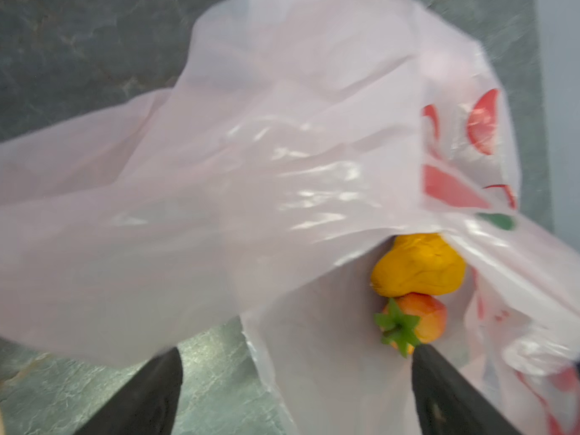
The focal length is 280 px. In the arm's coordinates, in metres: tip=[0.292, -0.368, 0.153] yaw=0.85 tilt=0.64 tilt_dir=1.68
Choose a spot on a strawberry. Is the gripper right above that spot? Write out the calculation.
Strawberry: at (413, 321)
Going straight down, the gripper lands at: (207, 272)
Offset right in the picture: about 0.170 m
Offset up in the picture: about -0.050 m
Picture right, in the arm's axes = (cos(yaw), sin(yaw)) = (cos(0.85), sin(0.85)) = (0.660, 0.751)
Picture up, in the arm's axes = (-sin(yaw), cos(yaw)) = (-0.751, 0.660)
Move = offset right * picture right + offset up * picture up = 0.170 * (0.660, 0.751) + (-0.050) * (-0.751, 0.660) = (0.150, 0.095) m
New position = tip + move = (0.292, -0.368) + (0.150, 0.095) = (0.442, -0.273) m
Length of the move = sqrt(0.150^2 + 0.095^2) = 0.178 m
Lined up (within 0.02 m)? 0.178 >= 0.02, so no
